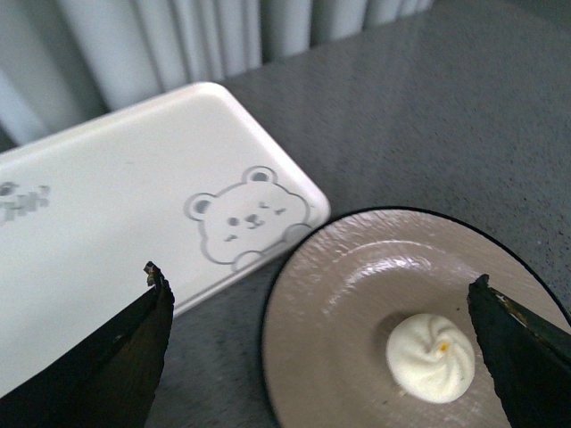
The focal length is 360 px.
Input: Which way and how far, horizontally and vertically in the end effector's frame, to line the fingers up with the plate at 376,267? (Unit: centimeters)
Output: right by 6.6, down by 11.1
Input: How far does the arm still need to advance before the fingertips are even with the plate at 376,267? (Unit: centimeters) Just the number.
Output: 15.6
